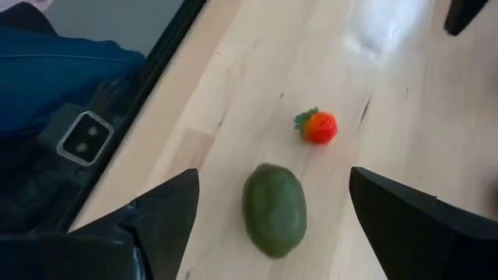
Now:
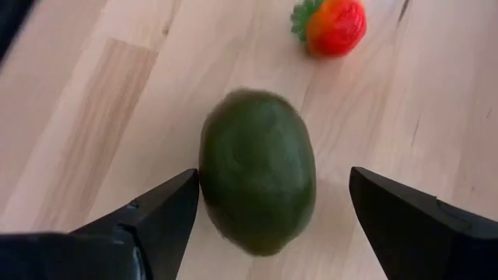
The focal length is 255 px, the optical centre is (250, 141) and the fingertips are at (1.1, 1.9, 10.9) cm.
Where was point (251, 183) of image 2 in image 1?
[272, 216]
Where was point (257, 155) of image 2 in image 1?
[275, 201]
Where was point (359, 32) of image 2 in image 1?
[332, 132]
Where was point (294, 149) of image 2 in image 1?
[294, 200]
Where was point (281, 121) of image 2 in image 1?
[287, 183]
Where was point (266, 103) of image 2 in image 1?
[279, 173]
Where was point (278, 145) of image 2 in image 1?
[286, 197]
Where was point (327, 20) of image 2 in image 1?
[314, 125]
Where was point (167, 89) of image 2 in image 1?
[220, 159]
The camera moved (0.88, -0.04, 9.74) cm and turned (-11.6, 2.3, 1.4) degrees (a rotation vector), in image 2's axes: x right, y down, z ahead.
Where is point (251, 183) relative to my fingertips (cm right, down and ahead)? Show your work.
Match in image 1: (272, 216)
Lens distortion: small
With the camera's turn undone = (272, 216) rotated by (11.6, -2.3, -1.4) degrees = (262, 162)
Disparity in y = 162 - 183 = -21 px
Pixels from centre = 162 - 141 = 21 px
Depth = (focal length * move down - pixels from centre * move ahead) / disparity = (255 * (-0.04) - 21 * 9.74) / (-21) = (-10.2 - 204.54) / (-21) = -214.74 / (-21) = 10.2 cm
Right of the camera = (x - centre x) * depth / focal length = (251 - 250) * 10.2 / 255 = 0.0 cm
Down from the camera = (y - centre y) * depth / focal length = (183 - 141) * 10.2 / 255 = 1.7 cm
Offset = (right, down, depth) - fingertips = (0.0, 1.7, 10.2) - (1.1, 1.9, 10.9) = (-1.1, -0.2, -0.7) cm
Is that point where the fingertips would close? yes
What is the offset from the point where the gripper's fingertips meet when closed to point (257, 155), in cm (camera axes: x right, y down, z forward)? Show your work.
Match in image 1: (275, 201)
Lens distortion: small
With the camera's turn undone = (275, 201) rotated by (11.6, -2.3, -1.4) degrees = (265, 148)
Disparity in x = 265 - 257 = 8 px, too small to triangulate
Depth by eye ~ 9.7 cm
Right of the camera = (x - centre x) * depth / focal length = (257 - 250) * 9.7 / 255 = 0.3 cm
Down from the camera = (y - centre y) * depth / focal length = (155 - 141) * 9.7 / 255 = 0.5 cm
Offset = (right, down, depth) - fingertips = (0.3, 0.5, 9.7) - (1.1, 1.9, 10.9) = (-0.8, -1.4, -1.2) cm
Is that point where the fingertips would close? maybe
